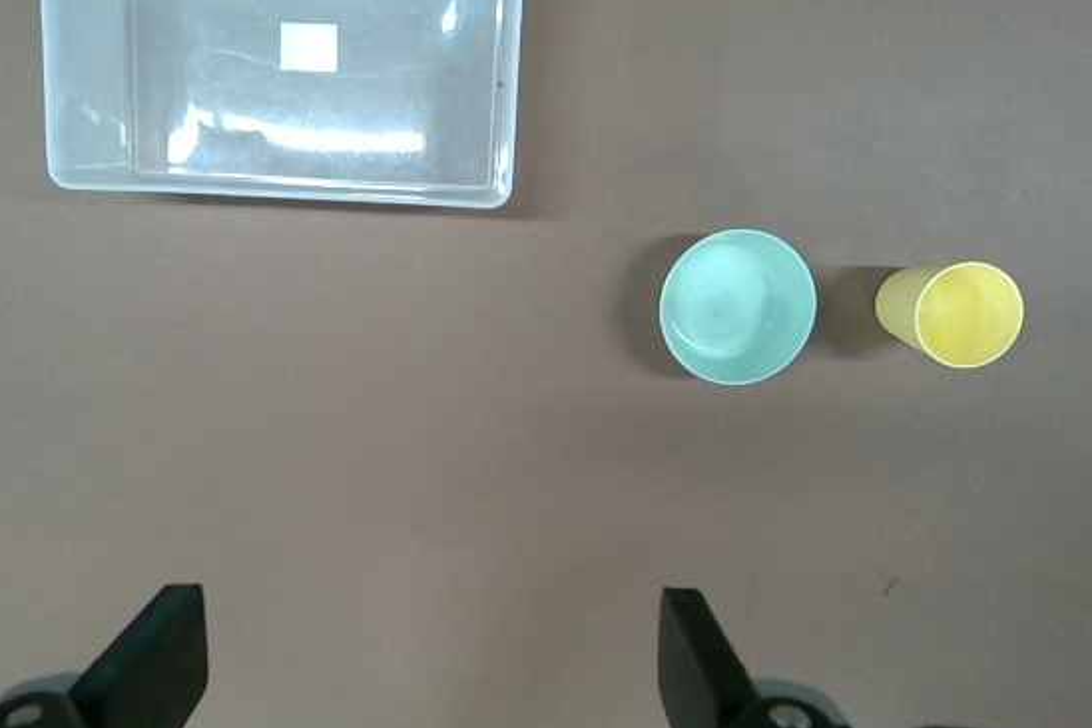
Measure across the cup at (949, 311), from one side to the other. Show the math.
True size: about 7.3 cm
Edges: (945, 266), (955, 365)
Apparent size = sqrt((955 - 945)^2 + (365 - 266)^2) = 100 px
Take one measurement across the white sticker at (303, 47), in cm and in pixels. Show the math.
True size: about 4.4 cm
Edges: (282, 47), (338, 49)
Apparent size = sqrt((338 - 282)^2 + (49 - 47)^2) = 56 px
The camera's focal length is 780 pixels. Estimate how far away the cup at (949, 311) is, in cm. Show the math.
Distance from the camera = focal length * true size / apparent size = 780 * 7.3 / 100 = 56.9 cm
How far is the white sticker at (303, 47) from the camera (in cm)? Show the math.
Distance from the camera = focal length * true size / apparent size = 780 * 4.4 / 56 = 61.3 cm
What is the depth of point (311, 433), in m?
0.652
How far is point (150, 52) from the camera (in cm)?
60.4
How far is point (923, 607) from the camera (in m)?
0.667
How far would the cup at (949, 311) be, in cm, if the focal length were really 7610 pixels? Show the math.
Distance from the camera = focal length * true size / apparent size = 7610 * 7.3 / 100 = 555.5 cm
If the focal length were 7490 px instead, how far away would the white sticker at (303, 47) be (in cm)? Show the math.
Distance from the camera = focal length * true size / apparent size = 7490 * 4.4 / 56 = 588.5 cm
